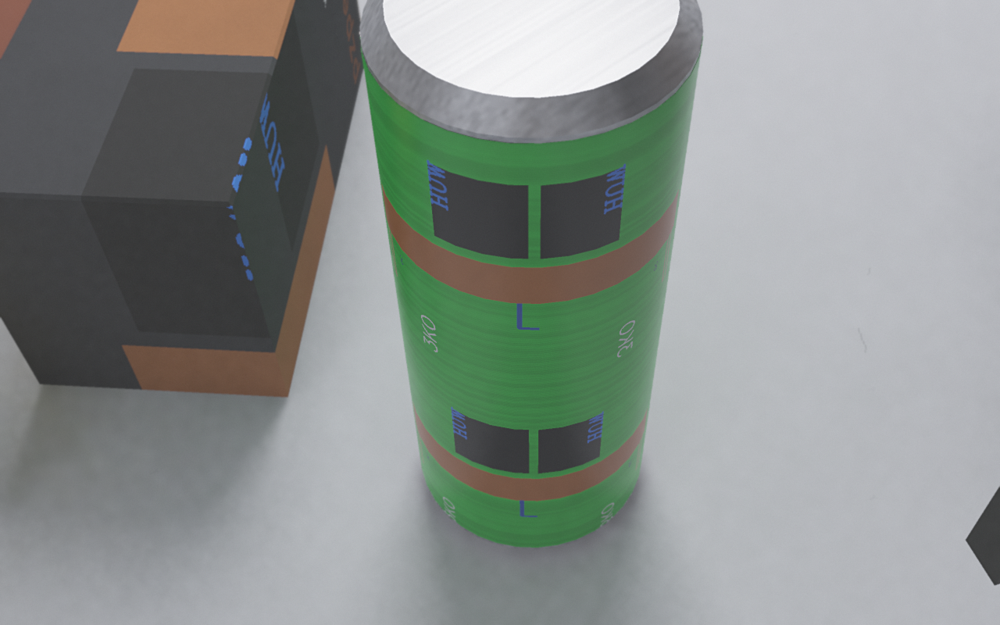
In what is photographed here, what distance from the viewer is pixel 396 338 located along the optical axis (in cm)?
30.4

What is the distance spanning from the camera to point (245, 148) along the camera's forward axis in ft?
0.810

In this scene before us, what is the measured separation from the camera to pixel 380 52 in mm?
171

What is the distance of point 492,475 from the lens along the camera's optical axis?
237 millimetres

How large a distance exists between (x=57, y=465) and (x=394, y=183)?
14.5 centimetres

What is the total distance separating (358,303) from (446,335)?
0.109 m

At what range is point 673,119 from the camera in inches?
6.80

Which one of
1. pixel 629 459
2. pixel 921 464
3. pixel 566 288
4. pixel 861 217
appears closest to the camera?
pixel 566 288

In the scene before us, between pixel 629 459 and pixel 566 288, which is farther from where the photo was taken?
pixel 629 459

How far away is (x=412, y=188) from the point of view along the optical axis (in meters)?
0.181

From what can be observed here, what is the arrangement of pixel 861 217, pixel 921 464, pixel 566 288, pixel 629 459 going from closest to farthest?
pixel 566 288, pixel 629 459, pixel 921 464, pixel 861 217

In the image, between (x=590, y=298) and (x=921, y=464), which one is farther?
(x=921, y=464)

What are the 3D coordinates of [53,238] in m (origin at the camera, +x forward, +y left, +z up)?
(0.249, 0.097, 0.016)

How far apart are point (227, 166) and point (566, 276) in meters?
0.092

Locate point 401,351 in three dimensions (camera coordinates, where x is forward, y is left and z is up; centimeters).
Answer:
(30.1, 2.6, -1.0)

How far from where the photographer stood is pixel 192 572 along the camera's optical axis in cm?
26.3

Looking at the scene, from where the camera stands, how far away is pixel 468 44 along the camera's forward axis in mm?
169

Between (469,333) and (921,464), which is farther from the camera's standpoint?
(921,464)

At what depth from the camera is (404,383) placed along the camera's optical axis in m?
0.295

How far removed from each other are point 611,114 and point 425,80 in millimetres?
27

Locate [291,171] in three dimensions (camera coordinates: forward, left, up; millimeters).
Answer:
(285, 51, 35)

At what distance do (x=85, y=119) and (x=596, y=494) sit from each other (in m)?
0.139

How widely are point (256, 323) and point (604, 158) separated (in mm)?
126
